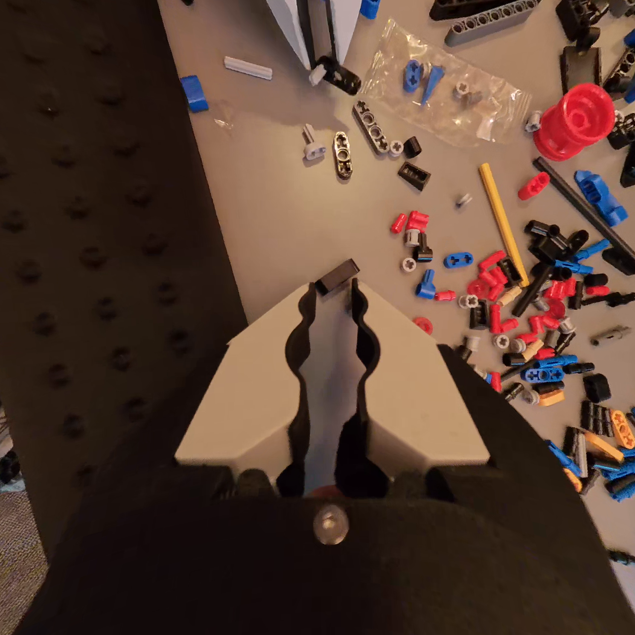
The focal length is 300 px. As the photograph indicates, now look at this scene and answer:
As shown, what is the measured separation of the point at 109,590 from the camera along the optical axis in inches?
1.75

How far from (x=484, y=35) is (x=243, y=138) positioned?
0.150m

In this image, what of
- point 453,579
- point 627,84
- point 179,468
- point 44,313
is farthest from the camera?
point 627,84

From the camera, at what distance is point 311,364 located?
15.5cm

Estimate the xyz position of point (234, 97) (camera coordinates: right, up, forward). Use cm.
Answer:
(-4.1, 11.2, 15.5)

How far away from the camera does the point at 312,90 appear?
15.9 centimetres

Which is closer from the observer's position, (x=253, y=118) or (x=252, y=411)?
(x=252, y=411)

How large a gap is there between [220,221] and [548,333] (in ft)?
0.618

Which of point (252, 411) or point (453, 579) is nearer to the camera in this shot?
point (453, 579)

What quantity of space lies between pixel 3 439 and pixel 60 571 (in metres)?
0.270

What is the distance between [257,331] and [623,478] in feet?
0.725

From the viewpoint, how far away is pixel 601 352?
0.551ft

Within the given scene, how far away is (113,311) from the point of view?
0.426ft

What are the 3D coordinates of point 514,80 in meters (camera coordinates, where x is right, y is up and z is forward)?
(0.114, 0.137, 0.168)

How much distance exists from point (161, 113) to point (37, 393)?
12.7 cm

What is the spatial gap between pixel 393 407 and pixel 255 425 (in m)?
0.033

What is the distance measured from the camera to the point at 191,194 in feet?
0.455

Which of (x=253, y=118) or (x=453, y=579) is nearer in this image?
(x=453, y=579)

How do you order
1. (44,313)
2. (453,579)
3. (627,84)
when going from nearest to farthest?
(453,579), (44,313), (627,84)

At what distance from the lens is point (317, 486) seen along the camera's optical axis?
0.505 feet

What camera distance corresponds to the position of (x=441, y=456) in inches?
2.46

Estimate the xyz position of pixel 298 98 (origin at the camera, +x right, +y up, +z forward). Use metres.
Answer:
(-0.009, 0.115, 0.158)

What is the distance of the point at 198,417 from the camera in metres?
0.073
